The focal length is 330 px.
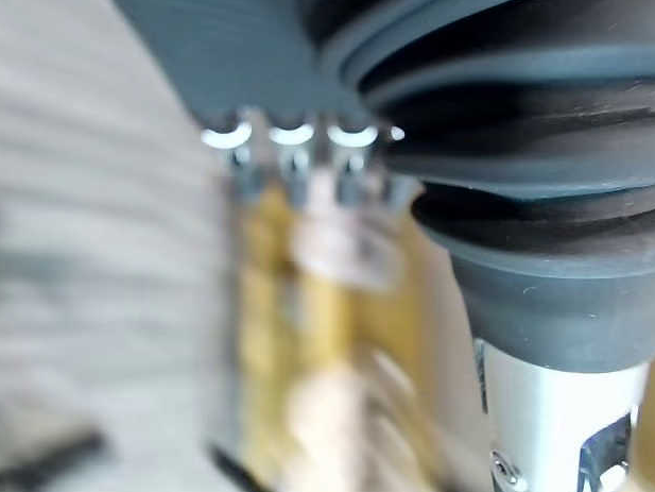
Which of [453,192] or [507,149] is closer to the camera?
[507,149]

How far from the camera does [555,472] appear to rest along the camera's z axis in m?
0.11

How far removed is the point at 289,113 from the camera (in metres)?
0.09

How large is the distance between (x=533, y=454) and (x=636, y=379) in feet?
0.14

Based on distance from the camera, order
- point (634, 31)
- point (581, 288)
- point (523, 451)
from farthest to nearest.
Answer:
point (523, 451) > point (581, 288) > point (634, 31)

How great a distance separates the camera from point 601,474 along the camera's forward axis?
10.6 cm

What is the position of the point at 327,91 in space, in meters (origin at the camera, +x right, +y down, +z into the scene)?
(0.000, -0.036, 0.081)

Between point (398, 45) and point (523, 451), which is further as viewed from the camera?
point (523, 451)

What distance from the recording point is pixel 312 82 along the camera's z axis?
77 mm

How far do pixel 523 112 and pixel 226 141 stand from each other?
0.09 meters

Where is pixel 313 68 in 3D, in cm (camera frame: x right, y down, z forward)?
(-0.3, -3.8, 7.3)

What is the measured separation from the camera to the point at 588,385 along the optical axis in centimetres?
9.2

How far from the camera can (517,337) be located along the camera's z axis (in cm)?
9.4

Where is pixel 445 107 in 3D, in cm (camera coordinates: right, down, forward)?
(2.5, -2.9, 7.1)

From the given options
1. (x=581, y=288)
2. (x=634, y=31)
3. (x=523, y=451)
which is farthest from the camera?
(x=523, y=451)

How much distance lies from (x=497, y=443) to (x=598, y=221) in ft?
0.31

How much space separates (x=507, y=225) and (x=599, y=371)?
5.4 cm

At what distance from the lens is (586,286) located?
0.253ft

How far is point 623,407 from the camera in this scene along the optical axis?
0.10 meters

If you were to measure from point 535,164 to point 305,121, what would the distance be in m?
0.07

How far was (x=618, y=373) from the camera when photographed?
9.0cm

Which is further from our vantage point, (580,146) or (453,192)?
(453,192)

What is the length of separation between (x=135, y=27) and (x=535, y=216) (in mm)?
91
